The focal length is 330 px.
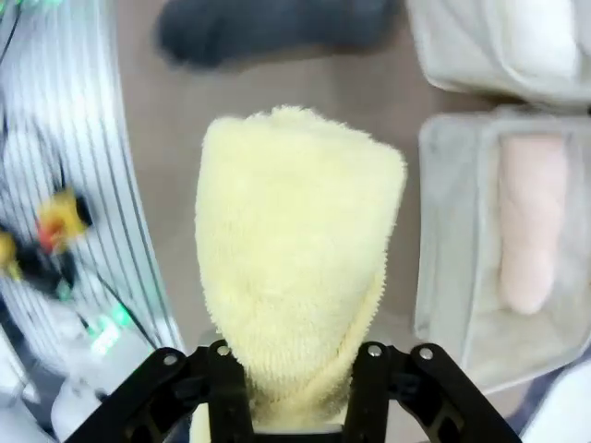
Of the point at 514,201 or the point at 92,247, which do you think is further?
the point at 92,247

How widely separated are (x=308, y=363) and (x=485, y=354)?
1.167 ft

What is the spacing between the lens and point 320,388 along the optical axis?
10.8 cm

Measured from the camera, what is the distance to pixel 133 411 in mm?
78

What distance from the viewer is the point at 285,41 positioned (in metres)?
0.25

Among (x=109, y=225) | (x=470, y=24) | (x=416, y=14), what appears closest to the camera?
(x=470, y=24)

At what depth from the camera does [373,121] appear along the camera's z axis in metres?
0.33

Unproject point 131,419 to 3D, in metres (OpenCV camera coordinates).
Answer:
(-0.047, 0.054, 0.076)

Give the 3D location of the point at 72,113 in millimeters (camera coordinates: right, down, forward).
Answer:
(-367, -189, 441)

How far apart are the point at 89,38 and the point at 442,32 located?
499mm

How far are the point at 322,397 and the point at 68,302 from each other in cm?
62.6

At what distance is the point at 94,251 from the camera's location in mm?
524

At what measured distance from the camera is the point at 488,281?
0.39 metres

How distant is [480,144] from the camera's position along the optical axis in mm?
228

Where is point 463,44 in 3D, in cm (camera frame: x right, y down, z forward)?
(13.7, -15.0, 22.2)

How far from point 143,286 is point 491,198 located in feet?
1.84

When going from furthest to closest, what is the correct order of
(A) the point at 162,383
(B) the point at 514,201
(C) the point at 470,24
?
(B) the point at 514,201 → (C) the point at 470,24 → (A) the point at 162,383

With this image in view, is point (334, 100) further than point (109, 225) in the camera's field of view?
No

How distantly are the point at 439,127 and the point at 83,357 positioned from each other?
2.167 feet

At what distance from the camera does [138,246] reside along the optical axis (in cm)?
52.5

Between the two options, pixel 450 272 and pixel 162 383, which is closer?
pixel 162 383

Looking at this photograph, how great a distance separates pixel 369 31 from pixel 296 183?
216 mm

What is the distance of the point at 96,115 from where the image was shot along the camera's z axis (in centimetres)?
44.6
